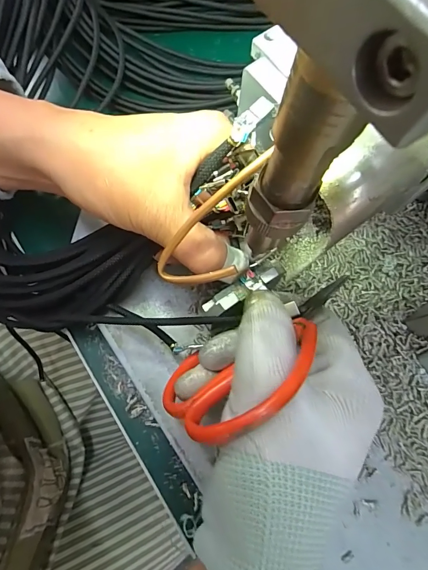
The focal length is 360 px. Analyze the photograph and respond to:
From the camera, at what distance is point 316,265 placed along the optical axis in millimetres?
237

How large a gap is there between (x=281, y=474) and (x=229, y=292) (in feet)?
0.29

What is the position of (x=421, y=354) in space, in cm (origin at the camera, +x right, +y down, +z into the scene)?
(12.9, 4.3, 22.2)

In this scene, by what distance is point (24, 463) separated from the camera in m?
0.33

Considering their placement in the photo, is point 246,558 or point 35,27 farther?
point 35,27

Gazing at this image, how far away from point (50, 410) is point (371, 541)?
341 millimetres

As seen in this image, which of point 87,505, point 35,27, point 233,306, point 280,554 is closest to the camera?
point 280,554

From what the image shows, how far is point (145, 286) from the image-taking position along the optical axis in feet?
0.77

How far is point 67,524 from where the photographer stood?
372 mm

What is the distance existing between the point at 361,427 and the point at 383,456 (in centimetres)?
8.3

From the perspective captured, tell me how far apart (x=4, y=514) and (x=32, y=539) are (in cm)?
4.3

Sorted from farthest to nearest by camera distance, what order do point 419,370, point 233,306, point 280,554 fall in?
point 419,370 → point 233,306 → point 280,554

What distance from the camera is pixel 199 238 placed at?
0.17 metres

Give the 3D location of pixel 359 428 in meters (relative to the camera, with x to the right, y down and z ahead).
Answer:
(0.060, 0.059, 0.147)

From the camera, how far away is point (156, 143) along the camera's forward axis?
0.538 feet

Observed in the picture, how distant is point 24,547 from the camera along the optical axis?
32.1cm

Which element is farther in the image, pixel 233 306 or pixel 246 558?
pixel 233 306

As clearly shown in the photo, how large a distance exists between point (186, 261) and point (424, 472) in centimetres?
18.5

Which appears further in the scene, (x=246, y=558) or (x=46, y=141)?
(x=46, y=141)

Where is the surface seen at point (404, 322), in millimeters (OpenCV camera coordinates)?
(121, 24, 227)

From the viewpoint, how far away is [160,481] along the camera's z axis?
0.21m

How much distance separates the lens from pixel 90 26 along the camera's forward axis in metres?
0.26

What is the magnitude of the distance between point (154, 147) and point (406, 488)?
0.754 feet
